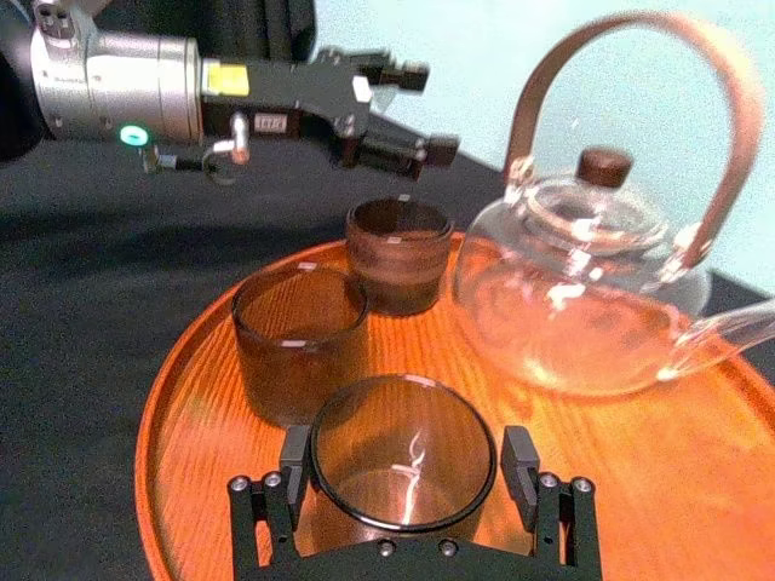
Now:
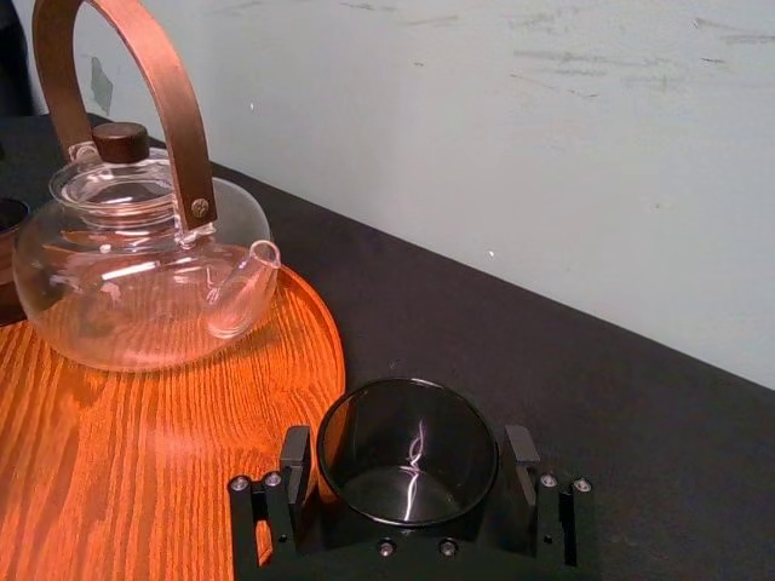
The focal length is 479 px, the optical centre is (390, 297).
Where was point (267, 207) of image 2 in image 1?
hidden
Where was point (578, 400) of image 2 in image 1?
out of view
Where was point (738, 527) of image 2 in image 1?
out of view
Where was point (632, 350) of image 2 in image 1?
out of view
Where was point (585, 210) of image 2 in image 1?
out of view
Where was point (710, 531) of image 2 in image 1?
out of view
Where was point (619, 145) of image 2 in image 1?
out of view
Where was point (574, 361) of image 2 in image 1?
out of view
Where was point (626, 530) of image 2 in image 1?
out of view
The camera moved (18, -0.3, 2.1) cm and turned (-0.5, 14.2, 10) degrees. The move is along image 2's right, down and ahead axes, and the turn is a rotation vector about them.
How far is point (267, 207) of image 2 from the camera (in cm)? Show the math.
In image 1: hidden, so can't triangulate
Depth: about 48.0 cm
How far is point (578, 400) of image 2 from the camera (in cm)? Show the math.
In image 1: out of view, so can't triangulate
Depth: about 27.7 cm
